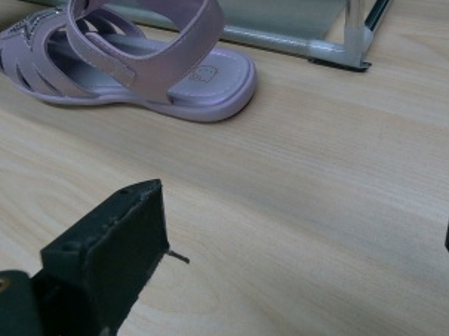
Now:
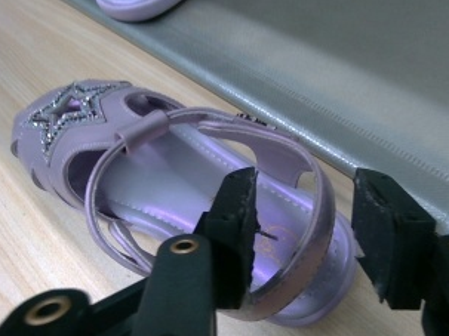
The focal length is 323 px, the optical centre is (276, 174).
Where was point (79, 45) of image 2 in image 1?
hidden
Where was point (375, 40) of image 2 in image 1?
out of view
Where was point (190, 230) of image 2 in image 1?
hidden
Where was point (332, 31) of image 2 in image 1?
out of view
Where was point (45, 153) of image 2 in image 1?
[27, 42]
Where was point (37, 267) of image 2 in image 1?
[28, 147]
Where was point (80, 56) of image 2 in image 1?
hidden
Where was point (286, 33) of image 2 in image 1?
out of view
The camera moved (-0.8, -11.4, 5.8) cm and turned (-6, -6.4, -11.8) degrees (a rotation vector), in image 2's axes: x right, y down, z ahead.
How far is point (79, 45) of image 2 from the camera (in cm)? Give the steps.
In image 1: hidden, so can't triangulate
Depth by eye ≈ 23.7 cm
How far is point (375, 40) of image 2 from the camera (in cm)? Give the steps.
In image 1: out of view, so can't triangulate
Depth by eye ≈ 19.5 cm
